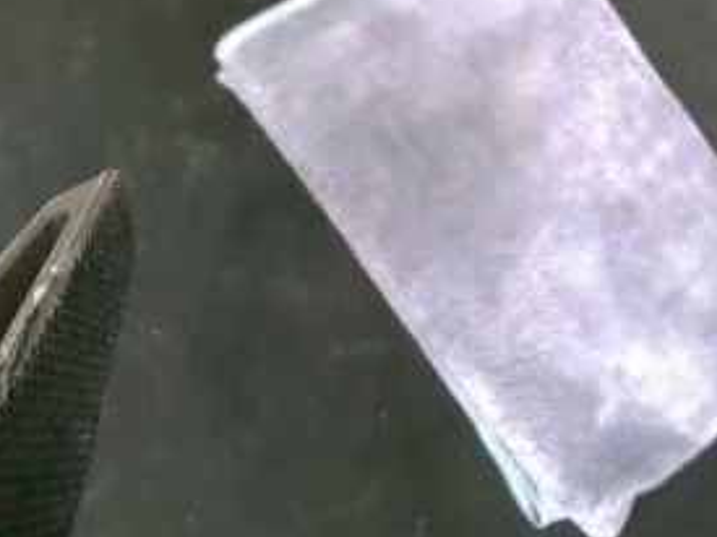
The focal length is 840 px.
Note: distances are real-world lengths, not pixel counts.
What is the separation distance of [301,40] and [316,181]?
0.04 meters

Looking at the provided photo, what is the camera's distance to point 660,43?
0.899 ft

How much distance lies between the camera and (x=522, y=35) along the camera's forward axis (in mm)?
257

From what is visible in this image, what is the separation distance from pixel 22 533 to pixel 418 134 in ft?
0.60

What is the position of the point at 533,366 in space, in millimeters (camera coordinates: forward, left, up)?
(239, -50, -27)

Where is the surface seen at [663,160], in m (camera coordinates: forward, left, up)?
(0.257, -0.095, 0.034)

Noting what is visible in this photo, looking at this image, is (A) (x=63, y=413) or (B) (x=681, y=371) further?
(B) (x=681, y=371)

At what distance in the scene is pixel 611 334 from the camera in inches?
9.54

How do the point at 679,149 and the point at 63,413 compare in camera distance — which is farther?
the point at 679,149

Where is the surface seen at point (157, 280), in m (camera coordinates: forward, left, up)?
(0.245, 0.058, -0.003)

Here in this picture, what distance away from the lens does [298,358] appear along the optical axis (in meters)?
0.25

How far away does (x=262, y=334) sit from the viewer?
0.813 ft

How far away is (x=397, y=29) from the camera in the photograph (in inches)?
10.04

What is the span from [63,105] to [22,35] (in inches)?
1.00

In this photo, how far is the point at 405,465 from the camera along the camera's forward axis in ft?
0.81

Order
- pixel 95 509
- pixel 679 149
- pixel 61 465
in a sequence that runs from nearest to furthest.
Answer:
pixel 61 465
pixel 95 509
pixel 679 149

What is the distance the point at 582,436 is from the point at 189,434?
0.11 metres

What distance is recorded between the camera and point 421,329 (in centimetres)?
24.1

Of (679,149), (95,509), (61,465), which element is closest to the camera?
(61,465)

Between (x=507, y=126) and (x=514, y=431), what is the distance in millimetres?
90

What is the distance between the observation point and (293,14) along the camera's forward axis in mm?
252

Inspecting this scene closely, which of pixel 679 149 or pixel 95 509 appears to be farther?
pixel 679 149

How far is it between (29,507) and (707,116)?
0.813ft
